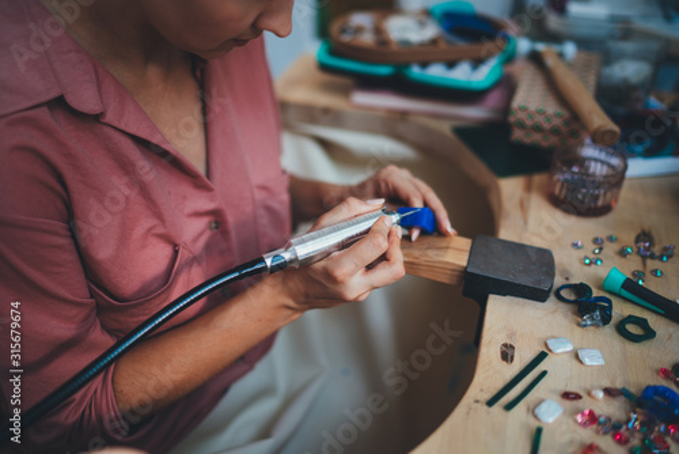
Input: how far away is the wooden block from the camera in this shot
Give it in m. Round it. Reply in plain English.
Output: Close to 0.68 m.
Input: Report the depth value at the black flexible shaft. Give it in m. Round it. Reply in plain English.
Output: It's about 0.59 m away.
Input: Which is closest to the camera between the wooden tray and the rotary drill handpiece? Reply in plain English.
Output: Should be the rotary drill handpiece.
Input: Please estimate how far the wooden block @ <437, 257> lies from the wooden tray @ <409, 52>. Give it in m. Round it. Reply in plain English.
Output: Estimated: 0.43 m.
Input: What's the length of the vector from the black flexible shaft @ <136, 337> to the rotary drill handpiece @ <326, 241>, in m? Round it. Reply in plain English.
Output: 0.20 m
